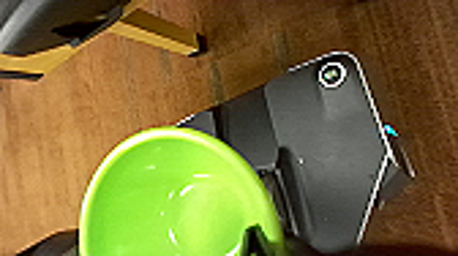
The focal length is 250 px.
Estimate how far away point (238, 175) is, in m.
0.150
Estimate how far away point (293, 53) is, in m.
0.877
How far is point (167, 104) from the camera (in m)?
1.263
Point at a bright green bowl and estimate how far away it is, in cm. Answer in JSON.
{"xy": [178, 197], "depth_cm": 17.0}
